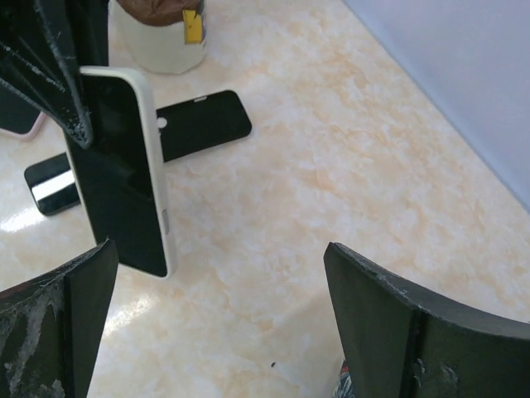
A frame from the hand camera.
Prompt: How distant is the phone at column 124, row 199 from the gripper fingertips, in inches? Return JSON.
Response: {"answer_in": 4.5}

